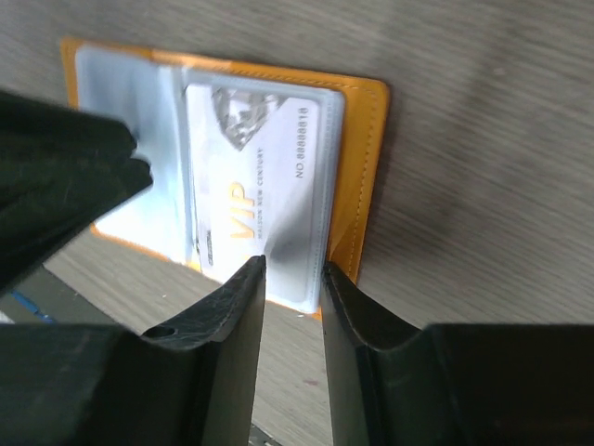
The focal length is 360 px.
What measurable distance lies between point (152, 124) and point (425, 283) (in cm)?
13.1

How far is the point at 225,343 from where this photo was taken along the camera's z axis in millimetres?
69

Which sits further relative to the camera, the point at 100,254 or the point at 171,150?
the point at 100,254

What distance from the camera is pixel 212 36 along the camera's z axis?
13.7 cm

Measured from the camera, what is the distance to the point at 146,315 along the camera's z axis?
0.24 m

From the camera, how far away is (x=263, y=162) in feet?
0.45

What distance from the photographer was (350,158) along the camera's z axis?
0.13 metres

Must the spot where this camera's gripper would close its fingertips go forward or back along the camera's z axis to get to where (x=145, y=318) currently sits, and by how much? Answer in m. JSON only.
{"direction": "forward", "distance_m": 0.090}

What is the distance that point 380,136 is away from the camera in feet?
0.40

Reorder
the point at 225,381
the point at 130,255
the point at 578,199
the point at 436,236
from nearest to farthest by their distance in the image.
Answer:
the point at 225,381, the point at 578,199, the point at 436,236, the point at 130,255

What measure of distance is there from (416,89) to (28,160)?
0.411ft

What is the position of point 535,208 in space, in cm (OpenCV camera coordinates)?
(7.3, -0.4, 11.1)

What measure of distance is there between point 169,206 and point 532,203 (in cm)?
14.5

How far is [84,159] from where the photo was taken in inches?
5.00

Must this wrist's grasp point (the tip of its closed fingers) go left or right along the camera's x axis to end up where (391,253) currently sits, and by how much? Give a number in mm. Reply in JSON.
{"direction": "right", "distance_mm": 38}

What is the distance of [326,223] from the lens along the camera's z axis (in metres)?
0.14

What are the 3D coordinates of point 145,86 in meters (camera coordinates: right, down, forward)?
(-0.065, -0.058, 0.154)

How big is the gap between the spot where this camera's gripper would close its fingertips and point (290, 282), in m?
0.009

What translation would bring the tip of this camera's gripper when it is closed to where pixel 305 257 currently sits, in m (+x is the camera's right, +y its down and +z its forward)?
(0.006, -0.004, -0.003)

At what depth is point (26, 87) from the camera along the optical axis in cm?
19.8

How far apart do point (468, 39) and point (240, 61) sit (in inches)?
3.06

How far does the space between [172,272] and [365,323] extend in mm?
152

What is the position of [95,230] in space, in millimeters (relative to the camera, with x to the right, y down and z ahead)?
(-126, 5, 224)

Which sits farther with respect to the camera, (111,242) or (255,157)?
(111,242)

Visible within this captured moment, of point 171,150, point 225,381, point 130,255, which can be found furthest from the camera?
point 130,255

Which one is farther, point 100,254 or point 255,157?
point 100,254

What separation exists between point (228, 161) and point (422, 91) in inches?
2.94
